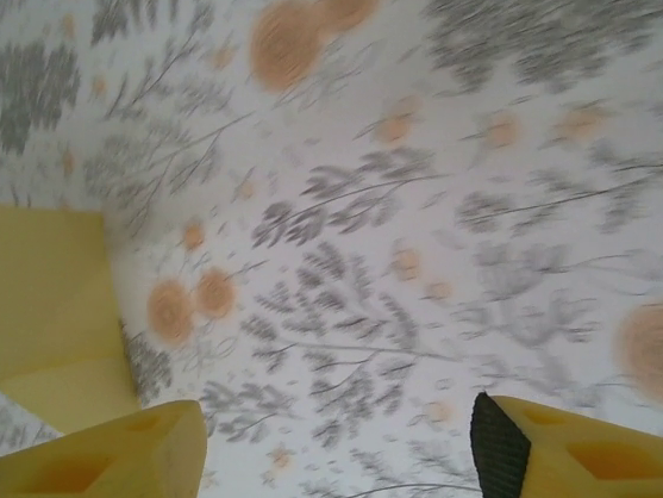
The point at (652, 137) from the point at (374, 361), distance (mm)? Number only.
146

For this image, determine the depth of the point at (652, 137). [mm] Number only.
162

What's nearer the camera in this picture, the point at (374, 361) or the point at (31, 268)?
point at (374, 361)

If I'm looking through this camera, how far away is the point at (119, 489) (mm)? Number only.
60

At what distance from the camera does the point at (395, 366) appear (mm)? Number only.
217

